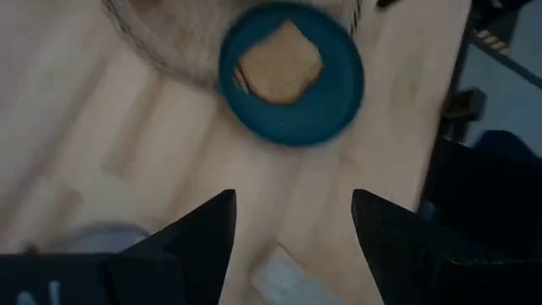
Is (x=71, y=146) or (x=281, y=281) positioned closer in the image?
(x=71, y=146)

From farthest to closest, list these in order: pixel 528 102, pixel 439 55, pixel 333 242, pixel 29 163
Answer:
1. pixel 528 102
2. pixel 439 55
3. pixel 333 242
4. pixel 29 163

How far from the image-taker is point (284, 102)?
0.377 m

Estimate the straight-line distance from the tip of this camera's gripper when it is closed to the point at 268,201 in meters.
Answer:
0.263

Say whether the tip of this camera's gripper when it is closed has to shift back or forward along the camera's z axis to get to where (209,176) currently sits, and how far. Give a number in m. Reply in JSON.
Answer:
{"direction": "forward", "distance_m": 0.241}

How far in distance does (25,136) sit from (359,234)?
14.55 inches

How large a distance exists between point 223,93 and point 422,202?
0.351m

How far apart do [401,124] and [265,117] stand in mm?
231

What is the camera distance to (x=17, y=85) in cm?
30.3

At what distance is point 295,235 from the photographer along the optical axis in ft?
1.228

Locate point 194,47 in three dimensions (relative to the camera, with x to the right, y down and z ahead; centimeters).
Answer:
(-10.3, -14.2, 35.7)

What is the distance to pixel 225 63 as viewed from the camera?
0.347 metres

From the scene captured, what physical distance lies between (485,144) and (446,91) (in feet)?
2.432

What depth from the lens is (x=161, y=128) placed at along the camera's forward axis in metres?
0.340

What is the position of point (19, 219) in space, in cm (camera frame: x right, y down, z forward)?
(-27.3, 6.9, 29.2)

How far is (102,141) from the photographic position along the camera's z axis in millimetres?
321

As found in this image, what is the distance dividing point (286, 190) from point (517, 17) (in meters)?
2.304

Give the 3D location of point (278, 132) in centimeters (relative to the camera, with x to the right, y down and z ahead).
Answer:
(0.7, -2.9, 35.7)

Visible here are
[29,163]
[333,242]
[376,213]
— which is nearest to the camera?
[376,213]

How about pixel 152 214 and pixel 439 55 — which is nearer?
pixel 152 214

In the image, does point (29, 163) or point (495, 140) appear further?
point (495, 140)

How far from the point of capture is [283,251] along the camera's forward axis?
367 mm

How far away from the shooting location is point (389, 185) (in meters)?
0.423

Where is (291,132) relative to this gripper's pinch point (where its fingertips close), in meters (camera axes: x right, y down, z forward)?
(0.015, -0.049, 0.255)

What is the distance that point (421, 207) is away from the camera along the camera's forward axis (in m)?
0.436

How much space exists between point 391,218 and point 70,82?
37.6cm

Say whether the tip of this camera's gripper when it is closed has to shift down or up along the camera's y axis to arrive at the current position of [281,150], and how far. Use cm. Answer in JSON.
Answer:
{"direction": "up", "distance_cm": 2.6}
